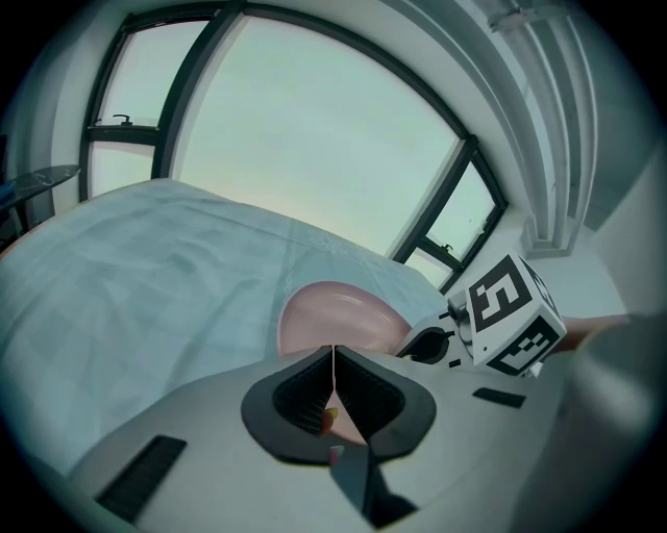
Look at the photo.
<question>What depth would a depth sensor at the camera report for the plate at 339,318 (cm)?</question>
<answer>25.8</answer>
<question>need distance the plate at 339,318 to the surface at 458,349
Give it in cm.</question>
<answer>17.7</answer>
<question>If I'm looking through this camera, how far away is the surface at 253,182 (cm)?</question>
<answer>74.2</answer>
<question>quick check: the surface at 476,280 or the surface at 351,130 closer to cam?</question>
<answer>surface at 476,280</answer>
<question>i need the depth for the surface at 418,239
Give it in cm.</question>
<answer>103.9</answer>
